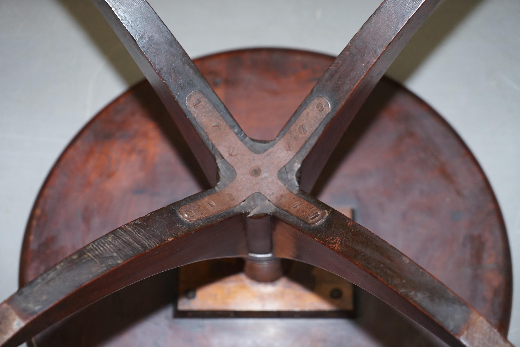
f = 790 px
the x-shaped metal bracket seen at x=255, y=163 real width: 4.0 inches
farther one between the square wooden base plate seen at x=258, y=296 and the x-shaped metal bracket seen at x=255, y=163: the square wooden base plate
the square wooden base plate seen at x=258, y=296 longest visible dimension: 6.9 inches
direct distance the x-shaped metal bracket seen at x=255, y=163–the square wooden base plate seen at x=258, y=296: 7.3 inches
